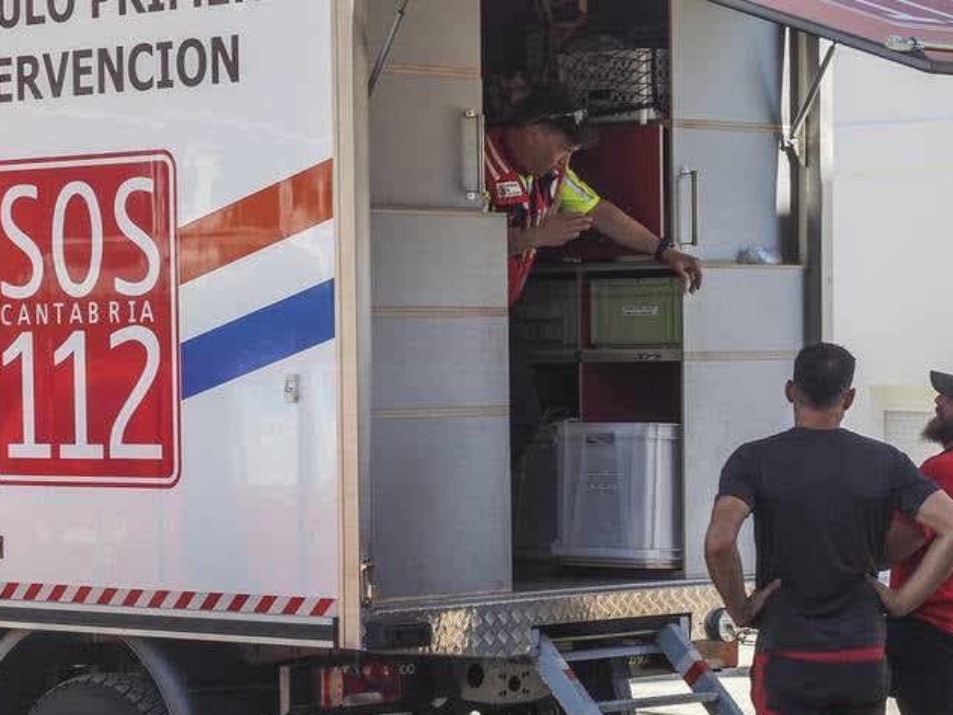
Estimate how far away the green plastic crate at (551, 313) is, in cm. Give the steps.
Opposite edges: (547, 277), (547, 351)
Physical span ≈ 26.0 cm
Apparent span = 351 - 277 = 74 px
Focal length ≈ 2720 px
Depth = focal length · physical span / apparent span = 2720 · 26.0 / 74 = 955.7 cm
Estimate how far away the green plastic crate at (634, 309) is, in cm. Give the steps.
Opposite edges: (588, 313), (682, 313)
Physical span ≈ 31.9 cm
Apparent span = 682 - 588 = 94 px
Depth = focal length · physical span / apparent span = 2720 · 31.9 / 94 = 923.1 cm
